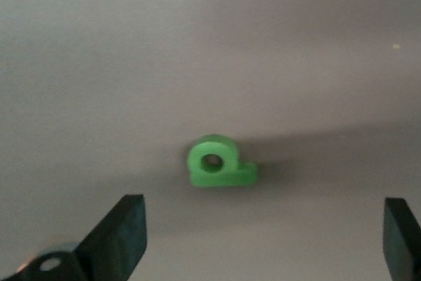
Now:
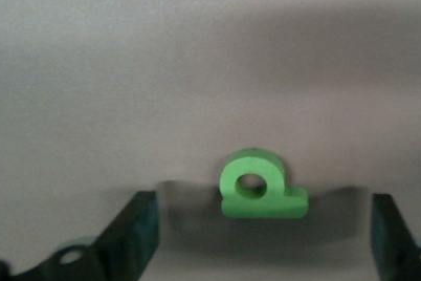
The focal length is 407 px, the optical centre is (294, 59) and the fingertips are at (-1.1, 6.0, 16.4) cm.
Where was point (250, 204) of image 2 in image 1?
[212, 177]
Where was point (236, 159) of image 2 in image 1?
[200, 143]
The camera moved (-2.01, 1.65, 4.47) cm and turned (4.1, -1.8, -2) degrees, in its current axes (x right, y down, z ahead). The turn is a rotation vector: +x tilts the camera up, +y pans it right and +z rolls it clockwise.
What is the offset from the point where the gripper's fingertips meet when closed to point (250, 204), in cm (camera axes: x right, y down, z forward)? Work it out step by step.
Match in image 1: (212, 177)
Lens distortion: small
Without the rotation = (212, 177) rotated by (-4.1, 1.8, 2) degrees = (219, 206)
Disparity in x = 219 - 250 = -31 px
Pixels from centre = 219 - 294 = -75 px
Depth = (focal length · move right - pixels from centre · move ahead) / disparity = (407 · (-2.01) - (-75) · 4.47) / (-31) = (-818.07 - (-335.25)) / (-31) = -482.82 / (-31) = 15.6 cm
Right of the camera = (x - centre x) · depth / focal length = (250 - 294) · 15.6 / 407 = -1.7 cm
Down from the camera = (y - centre y) · depth / focal length = (204 - 59) · 15.6 / 407 = 5.6 cm
Offset = (right, down, depth) - fingertips = (-1.7, 5.6, 15.6) - (-1.1, 6.0, 16.4) = (-0.6, -0.4, -0.8) cm
Between the fingers? yes
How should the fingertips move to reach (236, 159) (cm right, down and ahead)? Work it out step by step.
Match in image 1: (200, 143)
Lens distortion: small
Without the rotation = (200, 143) rotated by (-4.1, 1.8, 2) degrees = (208, 170)
Disparity in x = 208 - 236 = -28 px
Pixels from centre = 208 - 294 = -86 px
Depth = (focal length · move right - pixels from centre · move ahead) / disparity = (407 · (-2.01) - (-86) · 4.47) / (-28) = (-818.07 - (-384.42)) / (-28) = -433.65 / (-28) = 15.5 cm
Right of the camera = (x - centre x) · depth / focal length = (236 - 294) · 15.5 / 407 = -2.2 cm
Down from the camera = (y - centre y) · depth / focal length = (159 - 59) · 15.5 / 407 = 3.8 cm
Offset = (right, down, depth) - fingertips = (-2.2, 3.8, 15.5) - (-1.1, 6.0, 16.4) = (-1.1, -2.2, -0.9) cm
Between the fingers? no
